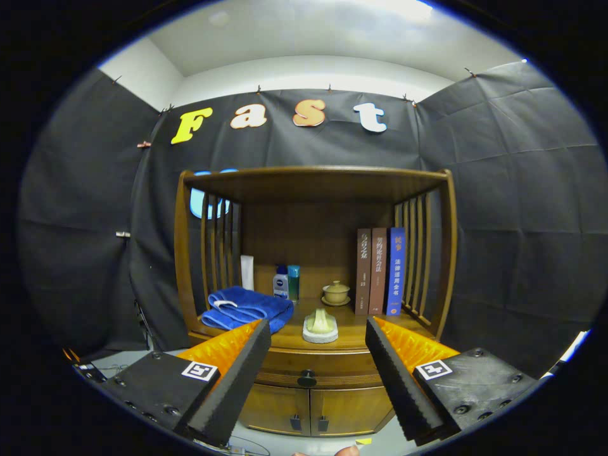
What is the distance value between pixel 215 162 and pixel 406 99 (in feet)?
4.843

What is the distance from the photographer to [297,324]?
0.458m

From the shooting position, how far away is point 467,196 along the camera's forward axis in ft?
2.474

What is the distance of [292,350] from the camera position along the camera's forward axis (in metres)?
0.337

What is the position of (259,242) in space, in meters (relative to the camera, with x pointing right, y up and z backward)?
(-0.153, -0.056, -0.709)

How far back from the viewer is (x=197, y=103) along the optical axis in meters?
1.177

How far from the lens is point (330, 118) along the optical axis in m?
1.121

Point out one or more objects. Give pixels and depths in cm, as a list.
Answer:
- folded blue towel (245,307): 42.9 cm
- blue-and-white bottle (280,282): 64.2 cm
- dark round knob (307,379): 29.1 cm
- saucer (342,303): 57.6 cm
- white tube (247,272): 63.3 cm
- bench (353,329): 41.9 cm

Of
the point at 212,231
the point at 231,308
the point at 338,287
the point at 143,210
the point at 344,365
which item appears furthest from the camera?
the point at 143,210

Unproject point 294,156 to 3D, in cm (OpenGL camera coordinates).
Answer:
(-5.9, 45.2, -108.9)

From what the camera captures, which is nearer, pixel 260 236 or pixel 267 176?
pixel 267 176

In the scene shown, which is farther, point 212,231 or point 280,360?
point 212,231

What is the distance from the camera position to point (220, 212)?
0.593 metres

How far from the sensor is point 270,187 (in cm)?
46.2

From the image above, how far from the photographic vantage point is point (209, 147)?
1.113 metres

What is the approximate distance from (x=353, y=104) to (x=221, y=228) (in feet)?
4.080

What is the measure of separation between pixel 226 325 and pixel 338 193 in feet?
1.497

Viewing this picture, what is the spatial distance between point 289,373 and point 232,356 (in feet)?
1.150
